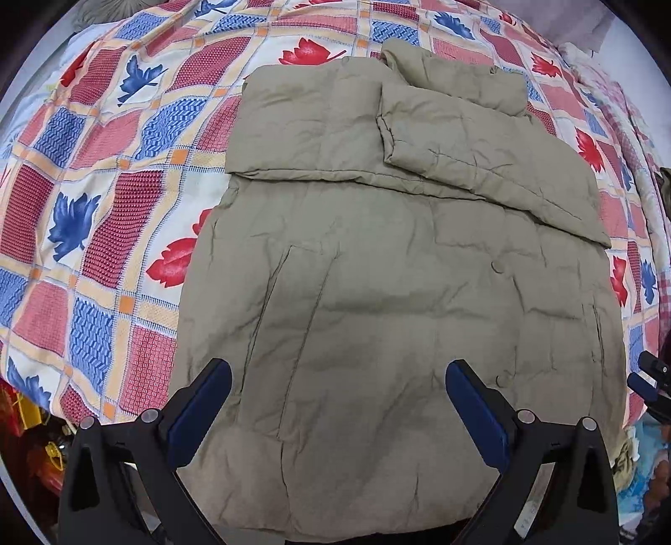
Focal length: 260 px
<question>Find the olive quilted puffer jacket and give the pixel.</question>
<answer>(x=377, y=293)</answer>
<question>Which is the closer of the two, pixel (x=500, y=358) or pixel (x=158, y=163)?</question>
<answer>pixel (x=500, y=358)</answer>
<question>distance pixel (x=351, y=455) and pixel (x=305, y=165)
(in inches) Just the number.</question>
<answer>9</answer>
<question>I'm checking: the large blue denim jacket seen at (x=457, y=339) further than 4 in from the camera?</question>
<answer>Large blue denim jacket not found.</answer>
